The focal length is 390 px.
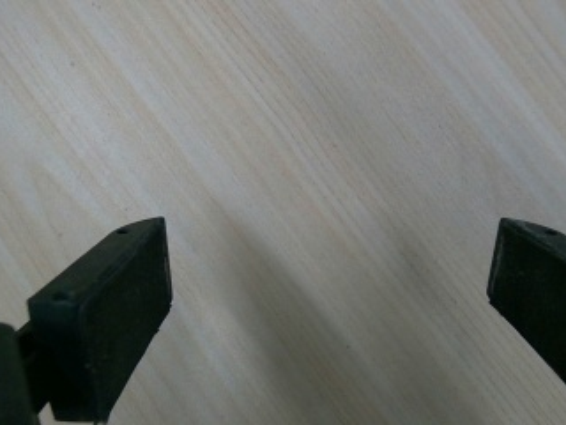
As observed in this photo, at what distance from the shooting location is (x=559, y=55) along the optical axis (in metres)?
0.120

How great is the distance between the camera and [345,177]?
0.404ft

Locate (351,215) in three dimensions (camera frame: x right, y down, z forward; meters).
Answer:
(0.022, 0.001, 0.123)

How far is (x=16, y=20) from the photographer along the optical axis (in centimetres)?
13.1

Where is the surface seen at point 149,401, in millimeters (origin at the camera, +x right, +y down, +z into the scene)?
(-43, 61, 125)

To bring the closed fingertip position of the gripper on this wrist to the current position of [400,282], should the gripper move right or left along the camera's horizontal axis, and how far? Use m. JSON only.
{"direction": "right", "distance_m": 0.025}

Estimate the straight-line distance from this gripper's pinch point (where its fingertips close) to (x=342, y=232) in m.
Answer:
0.012

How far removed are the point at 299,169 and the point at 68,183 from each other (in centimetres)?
7.6

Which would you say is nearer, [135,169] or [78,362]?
[78,362]

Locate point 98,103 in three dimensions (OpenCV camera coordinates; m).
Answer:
(-0.061, -0.036, 0.128)

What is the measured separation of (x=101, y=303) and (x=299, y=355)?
0.074 metres

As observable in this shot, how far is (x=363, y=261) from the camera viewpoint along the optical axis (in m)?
0.122

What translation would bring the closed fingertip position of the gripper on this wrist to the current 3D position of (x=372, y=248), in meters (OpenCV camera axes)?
(0.016, 0.005, 0.010)

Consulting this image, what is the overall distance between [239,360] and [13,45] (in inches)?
5.05

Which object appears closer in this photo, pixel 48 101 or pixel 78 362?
pixel 78 362

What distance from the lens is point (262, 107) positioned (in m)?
0.125

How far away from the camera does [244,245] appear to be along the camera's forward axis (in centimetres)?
12.4

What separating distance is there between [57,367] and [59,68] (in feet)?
0.349

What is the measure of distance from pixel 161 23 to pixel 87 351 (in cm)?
10.8

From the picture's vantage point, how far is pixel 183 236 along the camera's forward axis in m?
0.126

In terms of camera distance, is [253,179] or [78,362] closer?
[78,362]

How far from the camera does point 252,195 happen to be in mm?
125

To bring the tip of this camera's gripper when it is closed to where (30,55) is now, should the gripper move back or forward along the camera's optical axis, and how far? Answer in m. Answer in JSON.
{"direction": "forward", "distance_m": 0.018}

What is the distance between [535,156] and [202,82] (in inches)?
4.34

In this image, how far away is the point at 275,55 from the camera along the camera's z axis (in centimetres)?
12.6
